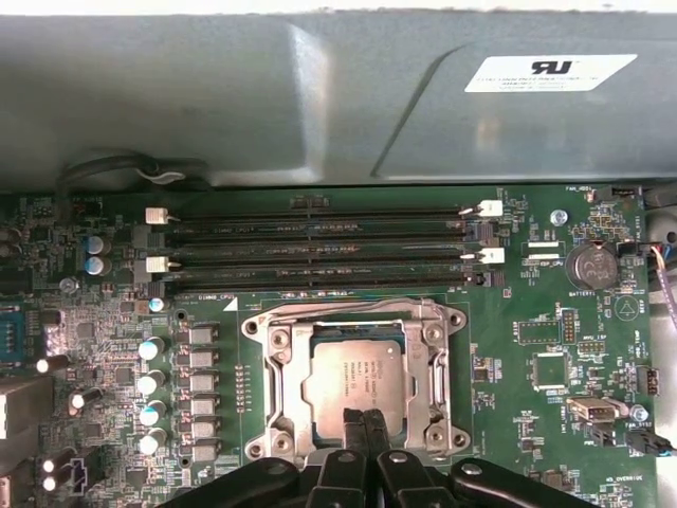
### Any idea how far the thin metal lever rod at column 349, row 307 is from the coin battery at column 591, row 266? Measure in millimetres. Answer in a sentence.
A string stretched from the thin metal lever rod at column 349, row 307 to the coin battery at column 591, row 266 would measure 115 millimetres.

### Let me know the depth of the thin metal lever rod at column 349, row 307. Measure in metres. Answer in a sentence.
Measured from the camera, the thin metal lever rod at column 349, row 307 is 0.190 metres away.

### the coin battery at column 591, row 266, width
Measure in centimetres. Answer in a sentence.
Side to side, the width of the coin battery at column 591, row 266 is about 2.4 centimetres.

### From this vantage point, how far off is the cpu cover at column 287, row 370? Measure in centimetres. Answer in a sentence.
The camera sees the cpu cover at column 287, row 370 at a depth of 18.5 centimetres.

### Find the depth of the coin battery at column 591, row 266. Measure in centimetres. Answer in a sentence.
The distance from the camera to the coin battery at column 591, row 266 is 19.3 centimetres.

